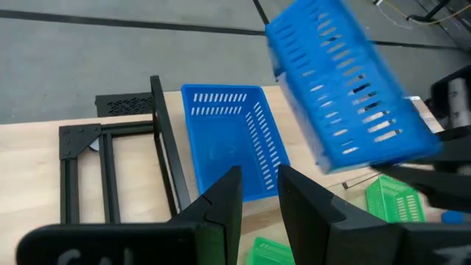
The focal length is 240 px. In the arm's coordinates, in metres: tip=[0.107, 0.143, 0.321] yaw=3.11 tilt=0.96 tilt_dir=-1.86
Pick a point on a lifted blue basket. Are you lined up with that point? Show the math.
Lifted blue basket: at (346, 96)
Where the gripper would land, going straight down: (170, 253)
Gap right in the picture ≈ 0.101 m
Gap up in the picture ≈ 0.100 m
Picture right, in the arm's axes = (cos(yaw), sin(yaw)) = (cos(3.11), sin(3.11)) = (-1.000, 0.032)
Picture up, in the arm's axes = (-sin(yaw), cos(yaw)) = (-0.032, -1.000)
Move = gap right × picture right + gap up × picture up = 0.101 × (-1.000, 0.032) + 0.100 × (-0.032, -1.000) = (-0.104, -0.097) m
Goal = tip + move = (0.107, 0.143) + (-0.104, -0.097) = (0.003, 0.046) m
Distance to move = √((-0.104)² + (-0.097)²) = 0.142 m
Lined up (within 0.02 m)? 0.142 ≥ 0.02, so no
